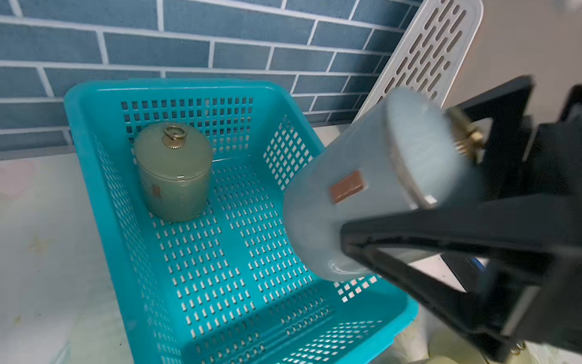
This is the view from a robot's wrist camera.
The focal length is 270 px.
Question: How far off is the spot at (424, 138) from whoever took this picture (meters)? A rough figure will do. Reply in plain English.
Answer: The spot at (424, 138) appears at a camera distance of 0.11 m.

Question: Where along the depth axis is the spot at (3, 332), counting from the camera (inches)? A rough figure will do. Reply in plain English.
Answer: The camera sees the spot at (3, 332) at a depth of 10 in.

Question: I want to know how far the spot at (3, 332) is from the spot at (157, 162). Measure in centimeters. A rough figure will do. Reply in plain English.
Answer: The real-world distance between the spot at (3, 332) and the spot at (157, 162) is approximately 20 cm.

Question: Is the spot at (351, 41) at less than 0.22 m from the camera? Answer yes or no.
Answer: No

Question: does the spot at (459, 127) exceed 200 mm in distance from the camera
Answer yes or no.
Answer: No

